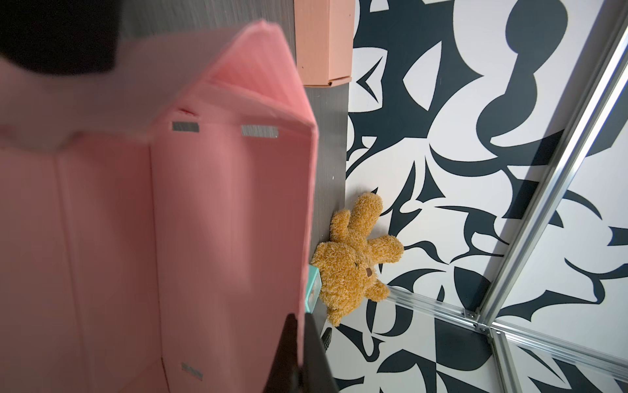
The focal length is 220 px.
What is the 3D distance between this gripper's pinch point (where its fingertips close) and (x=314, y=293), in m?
0.300

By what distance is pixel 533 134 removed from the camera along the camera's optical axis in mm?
429

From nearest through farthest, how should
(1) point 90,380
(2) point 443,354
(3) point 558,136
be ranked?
(1) point 90,380 → (3) point 558,136 → (2) point 443,354

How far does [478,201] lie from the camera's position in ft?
1.717

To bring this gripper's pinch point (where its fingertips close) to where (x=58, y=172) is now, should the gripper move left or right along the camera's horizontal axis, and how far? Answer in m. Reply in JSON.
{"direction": "left", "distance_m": 0.098}

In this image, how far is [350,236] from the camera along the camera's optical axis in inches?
20.38

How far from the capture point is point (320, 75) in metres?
0.258

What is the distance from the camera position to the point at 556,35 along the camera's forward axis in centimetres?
36.3

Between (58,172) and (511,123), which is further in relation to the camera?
(511,123)

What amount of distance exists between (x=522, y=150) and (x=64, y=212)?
66.5cm

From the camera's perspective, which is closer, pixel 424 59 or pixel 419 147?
pixel 424 59

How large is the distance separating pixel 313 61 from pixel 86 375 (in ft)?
0.988

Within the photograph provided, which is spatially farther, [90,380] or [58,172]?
[90,380]

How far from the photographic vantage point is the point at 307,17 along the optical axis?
238mm

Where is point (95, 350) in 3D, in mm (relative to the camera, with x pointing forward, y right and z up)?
(117, -109, -76)

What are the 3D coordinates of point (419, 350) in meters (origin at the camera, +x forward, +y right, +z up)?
(0.611, 0.334, -0.395)

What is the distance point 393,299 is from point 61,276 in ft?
2.671

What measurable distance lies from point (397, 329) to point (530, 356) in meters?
0.326

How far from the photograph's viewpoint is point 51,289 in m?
0.096

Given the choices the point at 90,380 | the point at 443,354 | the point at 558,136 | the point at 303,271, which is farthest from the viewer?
the point at 443,354

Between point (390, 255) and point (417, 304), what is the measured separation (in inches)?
9.98

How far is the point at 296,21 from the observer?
244mm

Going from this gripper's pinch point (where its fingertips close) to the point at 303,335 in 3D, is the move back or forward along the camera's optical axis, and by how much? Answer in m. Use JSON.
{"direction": "back", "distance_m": 0.017}

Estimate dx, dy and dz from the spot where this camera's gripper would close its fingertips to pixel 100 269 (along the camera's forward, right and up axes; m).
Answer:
(0.019, -0.102, 0.016)

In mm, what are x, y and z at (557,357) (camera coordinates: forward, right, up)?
(575, 675, -388)

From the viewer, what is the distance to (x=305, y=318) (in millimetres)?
87

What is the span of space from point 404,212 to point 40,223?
65.7cm
